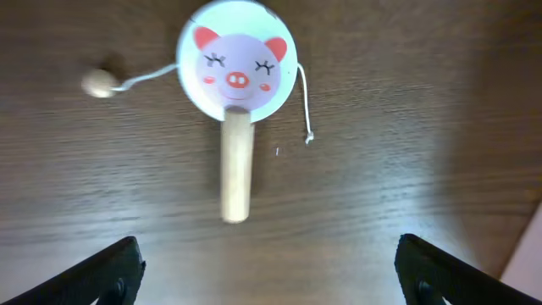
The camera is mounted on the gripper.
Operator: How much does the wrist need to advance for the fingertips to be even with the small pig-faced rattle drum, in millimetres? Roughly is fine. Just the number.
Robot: 55
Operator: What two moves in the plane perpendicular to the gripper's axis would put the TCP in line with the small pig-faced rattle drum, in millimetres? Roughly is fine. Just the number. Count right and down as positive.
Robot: [-15, -53]
